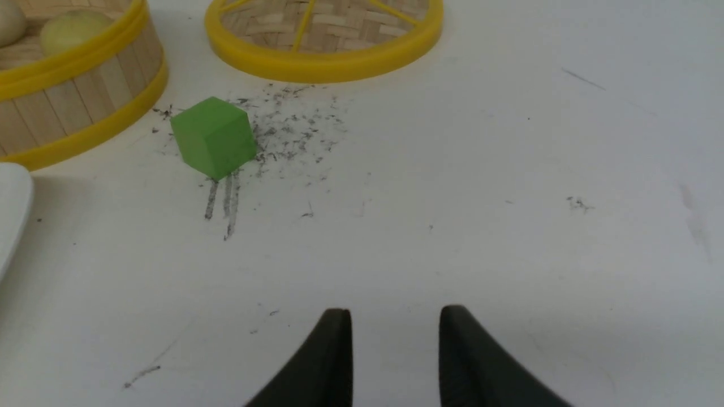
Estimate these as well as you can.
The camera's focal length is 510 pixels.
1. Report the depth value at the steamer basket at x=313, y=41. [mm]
425 mm.
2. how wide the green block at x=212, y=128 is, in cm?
5.0 cm.
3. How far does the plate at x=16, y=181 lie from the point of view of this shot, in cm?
29.3 cm.
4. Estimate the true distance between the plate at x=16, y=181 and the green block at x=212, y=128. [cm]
11.3 cm.
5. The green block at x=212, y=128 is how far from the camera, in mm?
312 mm.
